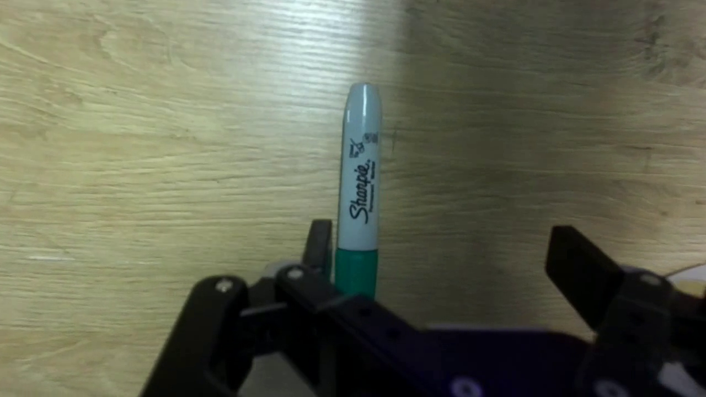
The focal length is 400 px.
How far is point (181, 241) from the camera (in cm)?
22.6
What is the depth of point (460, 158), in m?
0.236
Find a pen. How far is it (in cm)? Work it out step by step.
Position in the image: (359, 182)
Edge pixels: (339, 188), (378, 191)
Size in the image = sqrt((378 - 339)**2 + (191 - 188)**2) = 39 px
Physical size ~ 2.1 cm
Depth = focal length * physical size / size in the image = 400 * 2.1 / 39 = 21.5 cm
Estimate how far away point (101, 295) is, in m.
0.225
